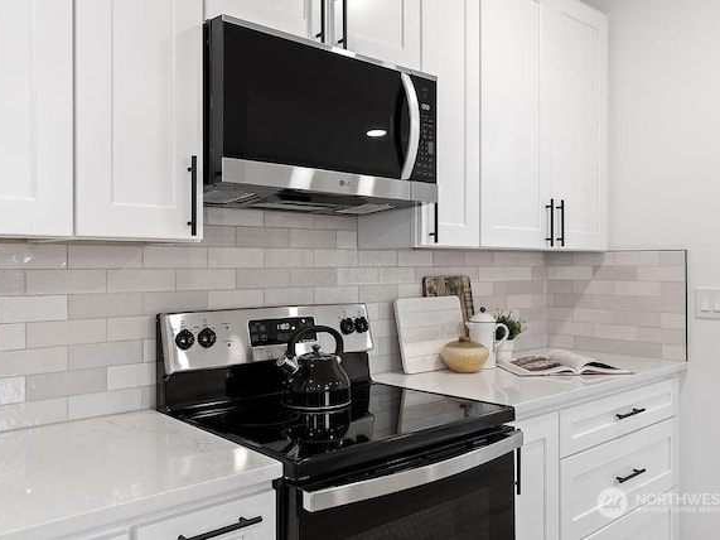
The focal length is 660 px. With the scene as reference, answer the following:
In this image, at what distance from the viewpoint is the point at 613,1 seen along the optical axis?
2929mm

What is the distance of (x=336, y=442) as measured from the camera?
56.9 inches

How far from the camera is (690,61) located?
8.82 feet

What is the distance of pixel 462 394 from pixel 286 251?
708mm

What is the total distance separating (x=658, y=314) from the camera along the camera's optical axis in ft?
9.08

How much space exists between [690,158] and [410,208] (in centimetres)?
133

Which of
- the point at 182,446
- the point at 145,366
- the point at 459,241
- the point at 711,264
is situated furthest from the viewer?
the point at 711,264

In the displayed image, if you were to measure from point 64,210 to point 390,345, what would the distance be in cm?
134

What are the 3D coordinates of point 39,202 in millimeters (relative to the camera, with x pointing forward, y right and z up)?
(1314, -646, 136)

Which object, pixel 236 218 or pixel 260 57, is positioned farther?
pixel 236 218

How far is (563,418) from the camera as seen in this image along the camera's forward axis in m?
2.08

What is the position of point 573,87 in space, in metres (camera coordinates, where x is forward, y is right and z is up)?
(2.72, 0.88, 0.75)

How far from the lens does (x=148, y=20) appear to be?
4.85 ft

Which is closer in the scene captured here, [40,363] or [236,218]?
[40,363]

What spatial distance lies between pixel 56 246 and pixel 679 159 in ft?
7.77

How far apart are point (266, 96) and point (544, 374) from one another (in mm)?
1401

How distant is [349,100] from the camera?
181 cm

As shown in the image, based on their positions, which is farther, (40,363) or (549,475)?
(549,475)

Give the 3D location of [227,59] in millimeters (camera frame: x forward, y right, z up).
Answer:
(1549, -313, 497)

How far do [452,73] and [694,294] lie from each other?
4.49ft

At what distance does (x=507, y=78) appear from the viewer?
2413 mm

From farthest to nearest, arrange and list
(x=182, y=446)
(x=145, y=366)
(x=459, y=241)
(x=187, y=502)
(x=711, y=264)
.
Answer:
(x=711, y=264) → (x=459, y=241) → (x=145, y=366) → (x=182, y=446) → (x=187, y=502)

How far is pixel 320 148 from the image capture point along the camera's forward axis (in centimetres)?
174
